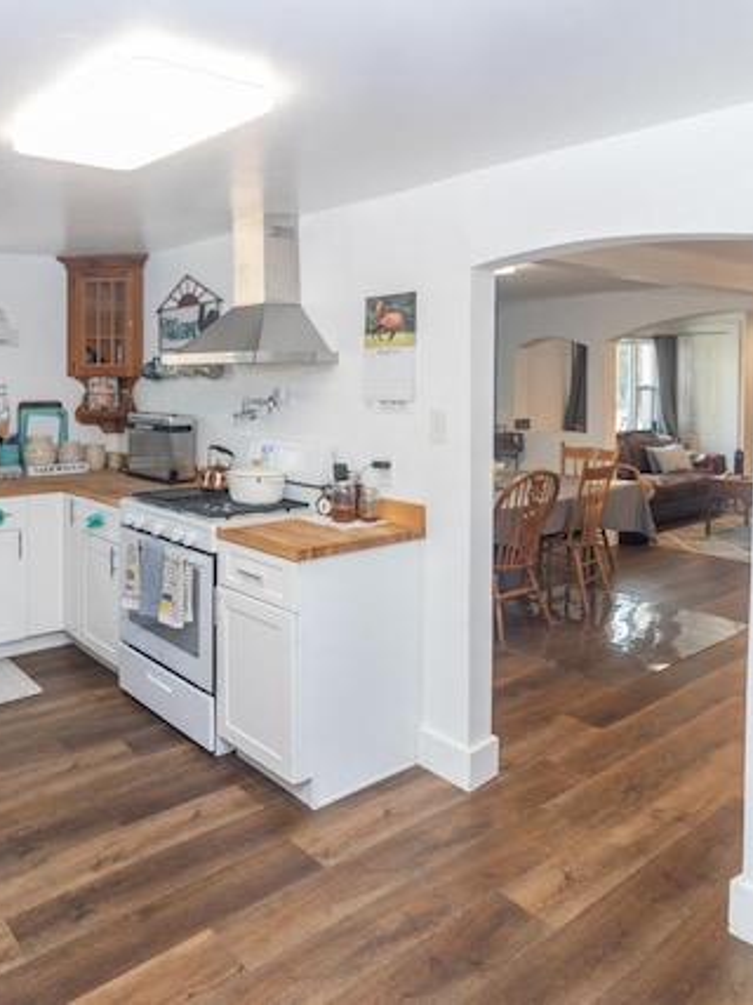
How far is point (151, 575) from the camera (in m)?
3.50
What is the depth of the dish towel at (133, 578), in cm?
362.7
